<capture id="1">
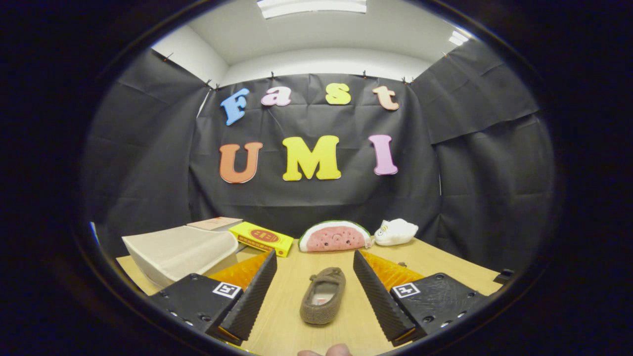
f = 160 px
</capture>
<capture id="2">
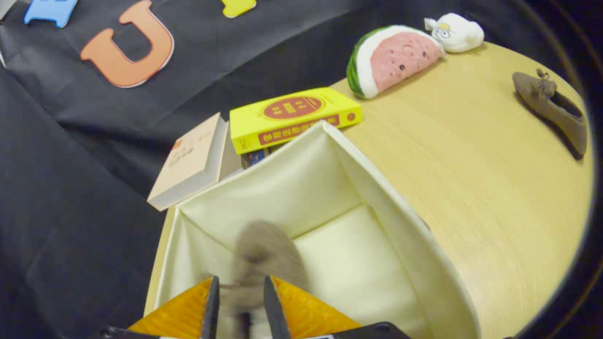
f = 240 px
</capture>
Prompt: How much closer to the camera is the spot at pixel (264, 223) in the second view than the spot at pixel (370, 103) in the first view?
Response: 0.769 metres

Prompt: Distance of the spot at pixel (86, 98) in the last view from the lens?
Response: About 0.555 metres

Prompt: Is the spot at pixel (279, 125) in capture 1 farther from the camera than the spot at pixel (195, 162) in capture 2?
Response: Yes

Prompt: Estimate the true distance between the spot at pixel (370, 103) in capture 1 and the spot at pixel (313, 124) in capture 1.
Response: About 0.485 metres

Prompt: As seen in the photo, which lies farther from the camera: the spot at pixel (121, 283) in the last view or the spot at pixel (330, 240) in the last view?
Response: The spot at pixel (121, 283) in the last view

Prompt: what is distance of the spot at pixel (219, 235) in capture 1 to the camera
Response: About 0.332 metres

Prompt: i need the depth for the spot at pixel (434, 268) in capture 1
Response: About 0.313 metres

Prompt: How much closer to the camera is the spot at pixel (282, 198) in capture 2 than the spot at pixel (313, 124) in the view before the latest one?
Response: 0.755 metres

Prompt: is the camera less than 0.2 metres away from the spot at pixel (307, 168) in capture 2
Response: No

